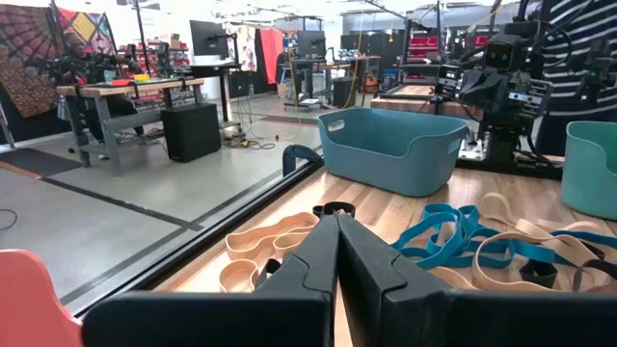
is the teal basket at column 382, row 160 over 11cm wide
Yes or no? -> yes
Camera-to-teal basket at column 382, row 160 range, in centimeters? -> That's 58.3cm.
